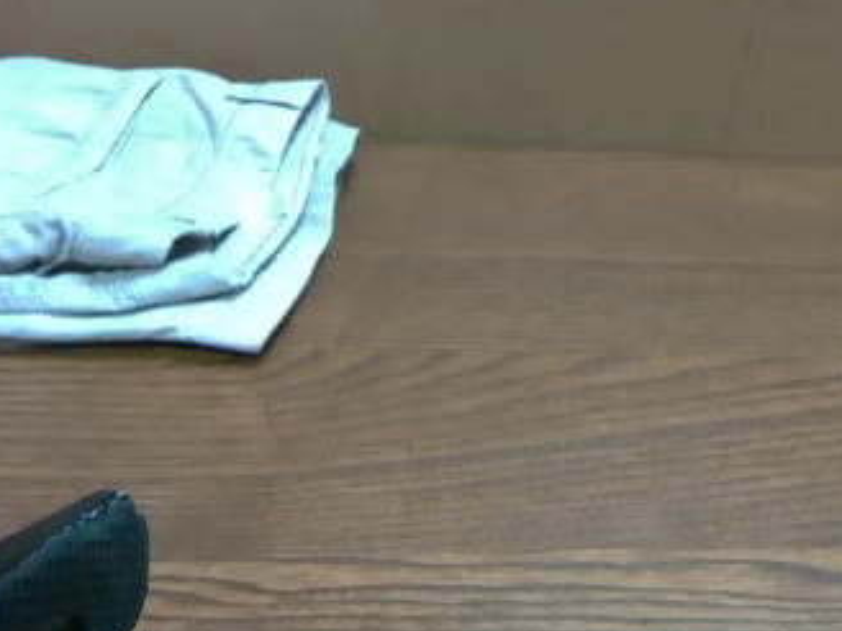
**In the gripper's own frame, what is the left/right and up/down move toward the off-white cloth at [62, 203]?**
9.4 inches to the left; 3.5 inches down.

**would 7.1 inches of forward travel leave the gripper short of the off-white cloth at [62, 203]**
Yes.

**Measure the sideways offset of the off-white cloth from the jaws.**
9.4 inches to the left.

